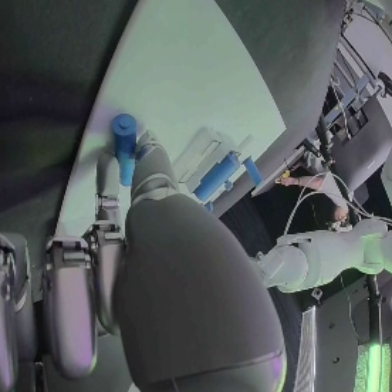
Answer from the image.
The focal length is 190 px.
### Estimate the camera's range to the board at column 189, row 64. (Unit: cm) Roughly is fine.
Somewhere near 11 cm.

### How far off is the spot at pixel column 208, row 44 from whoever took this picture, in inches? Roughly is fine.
Looks like 4 in.

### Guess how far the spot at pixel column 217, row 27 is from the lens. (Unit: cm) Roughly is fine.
Depth: 10 cm.

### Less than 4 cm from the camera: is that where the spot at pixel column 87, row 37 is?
no

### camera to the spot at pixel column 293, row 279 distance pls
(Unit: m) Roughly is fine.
Looks like 0.41 m.

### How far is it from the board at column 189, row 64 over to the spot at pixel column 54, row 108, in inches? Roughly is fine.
Estimated: 3 in.

